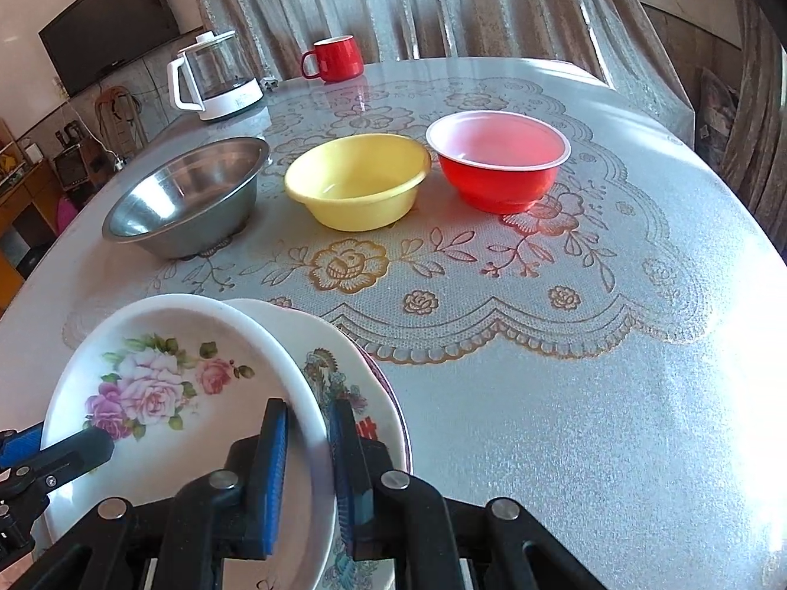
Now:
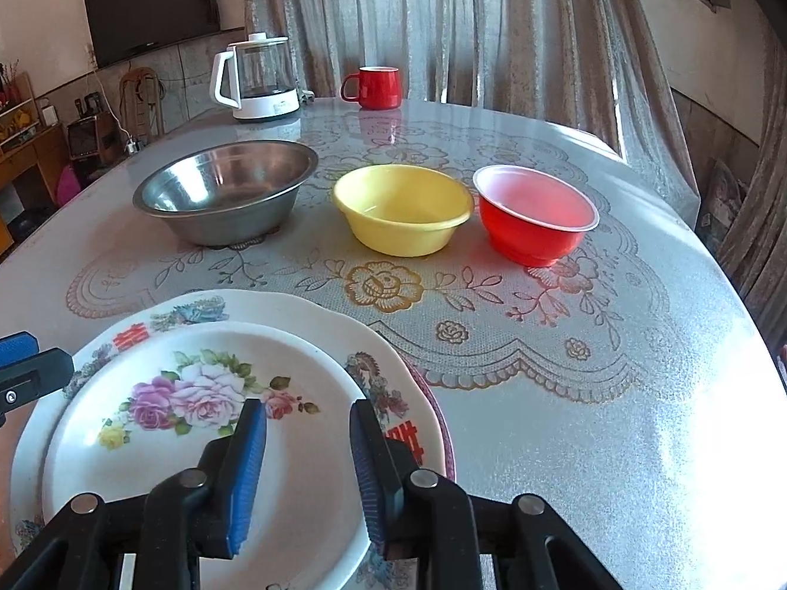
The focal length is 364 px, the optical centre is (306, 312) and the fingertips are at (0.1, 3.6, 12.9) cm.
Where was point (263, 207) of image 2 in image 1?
[221, 209]
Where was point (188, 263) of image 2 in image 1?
[163, 279]
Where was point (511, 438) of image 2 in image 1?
[491, 411]
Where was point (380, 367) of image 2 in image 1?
[339, 362]
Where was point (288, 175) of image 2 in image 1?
[245, 170]
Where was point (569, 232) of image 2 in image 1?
[539, 171]
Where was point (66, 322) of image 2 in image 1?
[65, 357]
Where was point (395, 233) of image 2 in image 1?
[354, 209]
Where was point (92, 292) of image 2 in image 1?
[83, 324]
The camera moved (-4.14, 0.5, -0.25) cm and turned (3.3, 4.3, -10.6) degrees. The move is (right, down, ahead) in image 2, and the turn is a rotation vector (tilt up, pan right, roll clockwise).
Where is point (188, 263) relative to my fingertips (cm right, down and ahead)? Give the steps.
In image 1: (163, 279)
Lens distortion: small
Without the rotation = (163, 279) rotated by (-3.3, -4.3, 10.6) degrees = (138, 270)
Parallax in x = 138 − 188 = -50 px
Pixels from centre = 138 − 306 = -168 px
Depth = (focal length × move right − pixels from centre × move ahead) / parallax = (364 × (-4.14) − (-168) × (-0.25)) / (-50) = (-1506.96 − 42) / (-50) = -1548.96 / (-50) = 31.0 cm
Right of the camera ≈ -10.6 cm
Down from the camera ≈ -4.4 cm
From the fingertips = (right, down, depth) − fingertips = (-10.6, -4.4, 31.0) − (0.1, 3.6, 12.9) = (-10.7, -8.0, 18.1) cm
Is that point where the fingertips would close? no
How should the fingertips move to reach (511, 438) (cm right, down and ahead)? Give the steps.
In image 1: (491, 411)
Lens distortion: too large to triangulate
Depth by eye ≈ 16.3 cm
Right of the camera ≈ 10.9 cm
Down from the camera ≈ 6.7 cm
From the fingertips = (right, down, depth) − fingertips = (10.9, 6.7, 16.3) − (0.1, 3.6, 12.9) = (10.8, 3.1, 3.4) cm
Is that point where the fingertips would close? no
